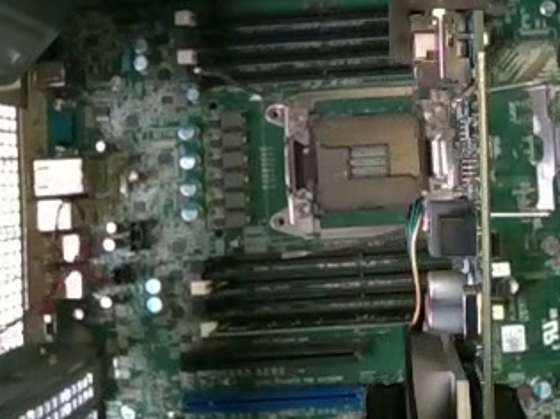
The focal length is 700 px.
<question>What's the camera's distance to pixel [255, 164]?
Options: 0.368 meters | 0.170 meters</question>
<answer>0.368 meters</answer>
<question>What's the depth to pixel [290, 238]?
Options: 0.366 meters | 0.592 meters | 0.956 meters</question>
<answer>0.366 meters</answer>
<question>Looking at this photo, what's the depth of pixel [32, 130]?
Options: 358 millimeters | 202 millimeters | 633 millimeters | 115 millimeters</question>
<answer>358 millimeters</answer>
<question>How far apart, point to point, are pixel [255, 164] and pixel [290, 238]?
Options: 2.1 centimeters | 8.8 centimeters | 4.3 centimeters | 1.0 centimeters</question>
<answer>4.3 centimeters</answer>
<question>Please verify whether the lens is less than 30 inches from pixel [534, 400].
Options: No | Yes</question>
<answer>Yes</answer>
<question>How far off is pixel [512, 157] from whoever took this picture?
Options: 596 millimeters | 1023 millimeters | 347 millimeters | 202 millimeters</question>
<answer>347 millimeters</answer>
